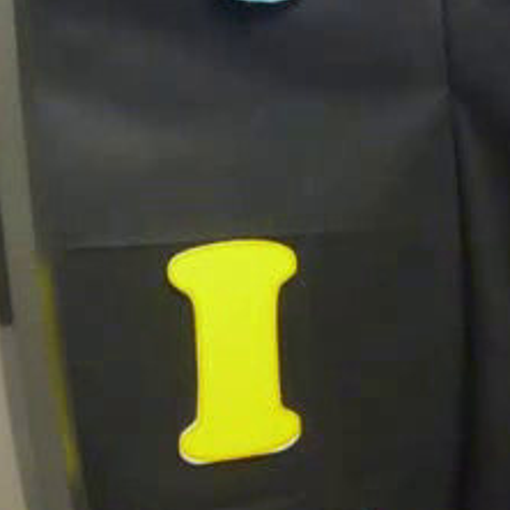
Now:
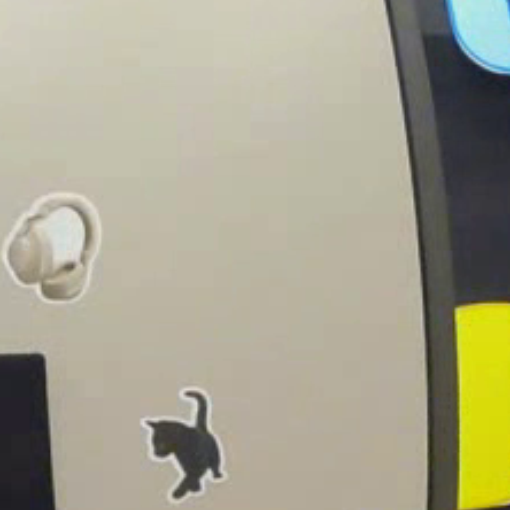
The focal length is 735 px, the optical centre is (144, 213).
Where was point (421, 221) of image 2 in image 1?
out of view
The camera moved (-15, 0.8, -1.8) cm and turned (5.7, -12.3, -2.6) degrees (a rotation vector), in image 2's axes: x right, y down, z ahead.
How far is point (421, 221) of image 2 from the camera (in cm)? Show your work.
In image 1: out of view, so can't triangulate
Depth: about 38.8 cm
